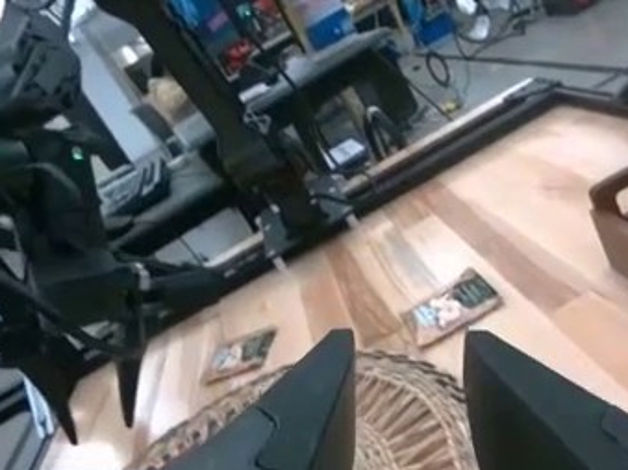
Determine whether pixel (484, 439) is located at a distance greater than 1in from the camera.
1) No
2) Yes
2
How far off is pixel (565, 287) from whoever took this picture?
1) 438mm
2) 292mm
1
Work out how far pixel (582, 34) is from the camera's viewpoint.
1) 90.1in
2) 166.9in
2
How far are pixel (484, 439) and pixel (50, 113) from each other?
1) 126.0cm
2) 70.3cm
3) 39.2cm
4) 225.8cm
3
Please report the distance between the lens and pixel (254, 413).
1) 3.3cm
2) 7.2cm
2
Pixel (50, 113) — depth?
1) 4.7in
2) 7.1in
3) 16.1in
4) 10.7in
3
